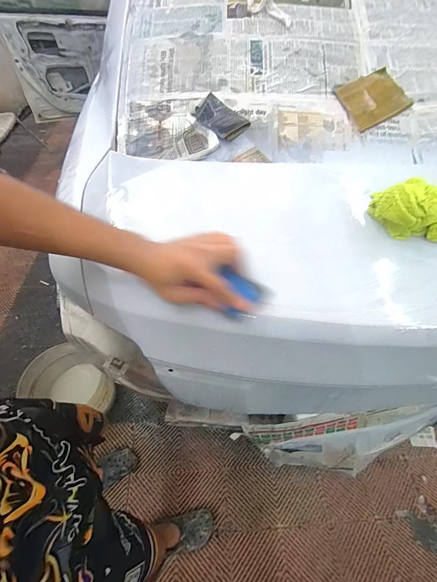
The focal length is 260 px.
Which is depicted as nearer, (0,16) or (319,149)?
(319,149)

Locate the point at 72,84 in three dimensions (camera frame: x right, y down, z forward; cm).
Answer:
(-113.9, -161.6, 205.2)

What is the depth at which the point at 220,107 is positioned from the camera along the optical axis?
0.551 meters

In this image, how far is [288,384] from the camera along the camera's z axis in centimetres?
42.6

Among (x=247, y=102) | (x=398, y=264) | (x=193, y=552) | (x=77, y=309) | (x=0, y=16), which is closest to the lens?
(x=398, y=264)

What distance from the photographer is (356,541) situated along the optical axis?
998 mm

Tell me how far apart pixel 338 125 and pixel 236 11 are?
366 mm

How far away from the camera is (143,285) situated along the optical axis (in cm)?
38.8

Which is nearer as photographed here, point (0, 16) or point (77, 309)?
point (77, 309)

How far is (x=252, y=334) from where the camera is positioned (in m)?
0.365

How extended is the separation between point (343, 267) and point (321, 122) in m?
0.347

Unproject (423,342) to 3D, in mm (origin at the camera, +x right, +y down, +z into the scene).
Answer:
(273, 68, 349)

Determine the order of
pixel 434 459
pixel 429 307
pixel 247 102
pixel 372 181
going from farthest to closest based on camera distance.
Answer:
pixel 434 459
pixel 247 102
pixel 372 181
pixel 429 307

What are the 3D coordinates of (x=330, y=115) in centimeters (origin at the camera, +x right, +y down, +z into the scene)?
(23.5, -36.8, 54.9)

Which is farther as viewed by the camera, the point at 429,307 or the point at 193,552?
the point at 193,552

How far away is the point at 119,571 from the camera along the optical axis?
487mm

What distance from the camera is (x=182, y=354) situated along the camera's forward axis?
41.1 cm

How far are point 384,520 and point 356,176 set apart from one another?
1292mm

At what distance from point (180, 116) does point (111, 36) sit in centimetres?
35.1

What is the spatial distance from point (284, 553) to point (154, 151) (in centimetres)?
138.5

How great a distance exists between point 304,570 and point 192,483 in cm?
48.6

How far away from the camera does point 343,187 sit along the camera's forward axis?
0.493m

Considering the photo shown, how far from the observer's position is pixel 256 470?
1.112 m
